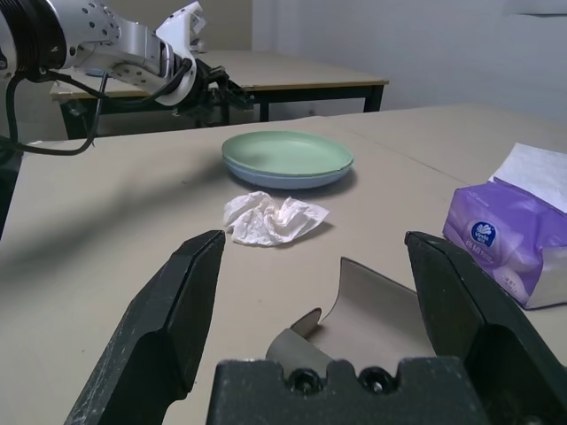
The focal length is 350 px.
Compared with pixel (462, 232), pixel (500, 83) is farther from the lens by 1024 mm.
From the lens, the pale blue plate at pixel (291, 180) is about 425 mm away.
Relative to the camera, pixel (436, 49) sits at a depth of 1564 mm.
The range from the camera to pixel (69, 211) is 377 mm.
